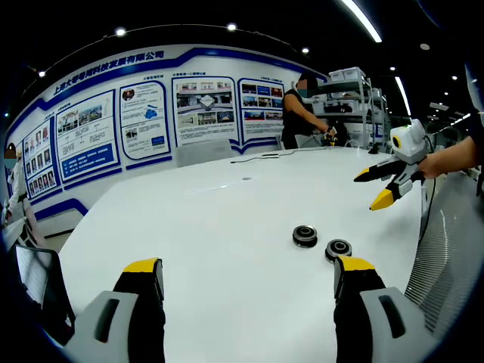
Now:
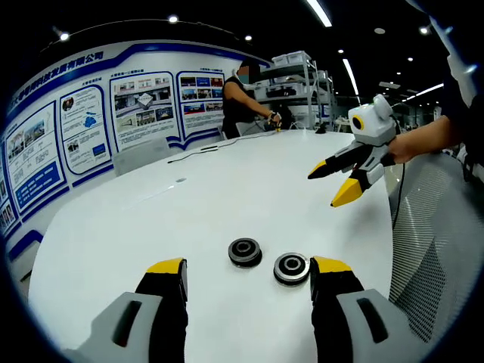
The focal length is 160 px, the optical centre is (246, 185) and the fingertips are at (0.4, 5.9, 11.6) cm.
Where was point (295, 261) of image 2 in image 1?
[342, 245]
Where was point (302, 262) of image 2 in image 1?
[346, 246]
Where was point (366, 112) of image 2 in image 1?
[404, 133]
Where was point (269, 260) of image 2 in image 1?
[323, 243]
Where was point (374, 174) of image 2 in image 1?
[405, 187]
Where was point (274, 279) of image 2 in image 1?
[325, 257]
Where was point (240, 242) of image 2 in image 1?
[303, 227]
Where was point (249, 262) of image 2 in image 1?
[309, 241]
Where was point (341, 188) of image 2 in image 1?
[378, 196]
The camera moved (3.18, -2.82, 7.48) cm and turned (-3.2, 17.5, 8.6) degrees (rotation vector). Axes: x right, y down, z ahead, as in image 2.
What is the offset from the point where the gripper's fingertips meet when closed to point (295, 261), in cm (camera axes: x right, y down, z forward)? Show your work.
In image 1: (342, 245)
Lens distortion: large, but it mostly cancels out here
With the camera's turn undone = (342, 245) rotated by (3.2, -17.5, -8.6) degrees = (289, 219)
Shift in y = 219 - 261 = -42 px
Pixels from centre = 219 - 185 = 34 px
Depth = (focal length × move down - pixels from centre × move ahead) / shift = (160 × (-2.82) - 34 × 7.48) / (-42) = (-451.2 - 254.32) / (-42) = -705.52 / (-42) = 16.8 cm
Right of the camera ≈ 5.8 cm
Down from the camera ≈ 9.0 cm
From the fingertips = (right, down, depth) - fingertips = (5.8, 9.0, 16.8) - (0.4, 5.9, 11.6) = (5.4, 3.1, 5.2) cm
Between the fingers? no
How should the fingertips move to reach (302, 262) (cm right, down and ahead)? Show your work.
In image 1: (346, 246)
Lens distortion: large, but it mostly cancels out here
With the camera's turn undone = (346, 246) rotated by (3.2, -17.5, -8.6) degrees = (292, 219)
Shift in y = 219 - 262 = -43 px
Pixels from centre = 219 - 185 = 34 px
Depth = (focal length × move down - pixels from centre × move ahead) / shift = (160 × (-2.82) - 34 × 7.48) / (-43) = (-451.2 - 254.32) / (-43) = -705.52 / (-43) = 16.4 cm
Right of the camera ≈ 6.5 cm
Down from the camera ≈ 9.0 cm
From the fingertips = (right, down, depth) - fingertips = (6.5, 9.0, 16.4) - (0.4, 5.9, 11.6) = (6.1, 3.1, 4.8) cm
Between the fingers? no
